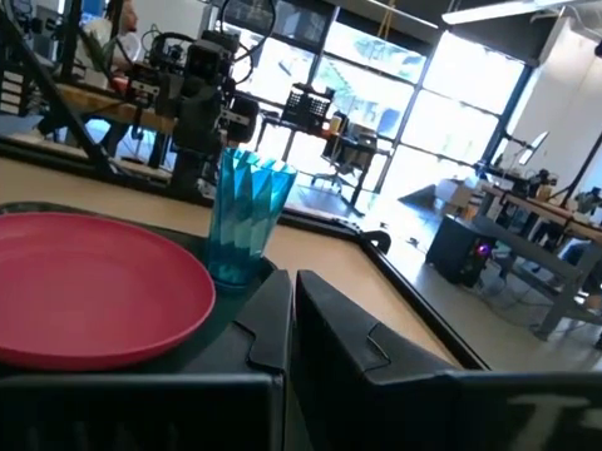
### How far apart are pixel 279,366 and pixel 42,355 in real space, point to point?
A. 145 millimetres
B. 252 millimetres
B. 252 millimetres

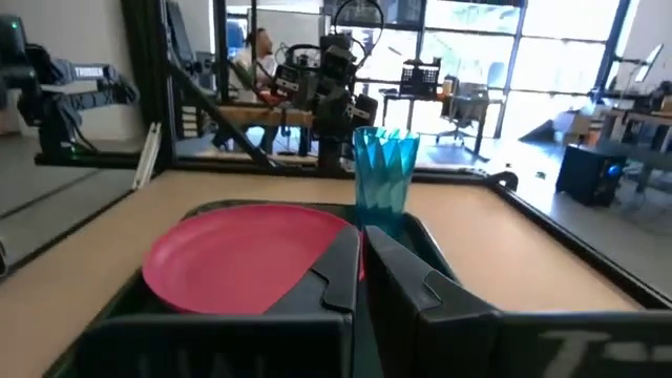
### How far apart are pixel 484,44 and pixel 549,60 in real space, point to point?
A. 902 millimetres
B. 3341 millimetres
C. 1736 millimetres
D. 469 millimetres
A. 902 millimetres

